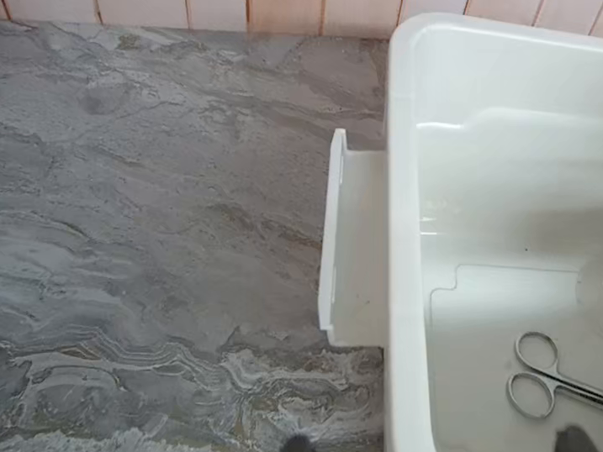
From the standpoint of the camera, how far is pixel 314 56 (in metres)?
0.516

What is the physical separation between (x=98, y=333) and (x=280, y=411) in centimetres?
11.7

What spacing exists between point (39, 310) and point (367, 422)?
0.674 feet

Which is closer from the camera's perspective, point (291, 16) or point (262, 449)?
point (262, 449)

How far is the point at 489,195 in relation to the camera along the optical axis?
388 millimetres

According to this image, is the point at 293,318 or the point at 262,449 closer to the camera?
the point at 262,449

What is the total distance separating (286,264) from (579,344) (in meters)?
0.212

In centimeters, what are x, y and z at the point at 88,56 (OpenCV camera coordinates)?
(-16.7, -13.3, 50.0)

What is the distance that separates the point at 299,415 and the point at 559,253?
0.219 metres

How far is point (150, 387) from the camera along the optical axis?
0.370 m

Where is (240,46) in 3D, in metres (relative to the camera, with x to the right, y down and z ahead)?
(-0.051, -0.151, 0.516)

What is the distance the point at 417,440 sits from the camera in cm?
18.2

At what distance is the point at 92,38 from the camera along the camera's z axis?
0.513 m

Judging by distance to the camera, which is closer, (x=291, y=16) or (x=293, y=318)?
(x=293, y=318)

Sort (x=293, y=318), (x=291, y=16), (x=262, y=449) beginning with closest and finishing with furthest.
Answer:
(x=262, y=449) → (x=293, y=318) → (x=291, y=16)

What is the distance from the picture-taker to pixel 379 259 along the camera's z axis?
9.31 inches

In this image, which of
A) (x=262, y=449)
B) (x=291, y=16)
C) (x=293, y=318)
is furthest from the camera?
(x=291, y=16)

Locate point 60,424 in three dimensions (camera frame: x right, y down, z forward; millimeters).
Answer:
(-122, 96, 360)

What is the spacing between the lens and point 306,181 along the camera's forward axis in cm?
44.5

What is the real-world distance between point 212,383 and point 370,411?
9.5 cm

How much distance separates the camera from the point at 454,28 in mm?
288

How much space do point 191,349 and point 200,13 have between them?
0.279 metres

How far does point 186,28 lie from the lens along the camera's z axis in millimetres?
525
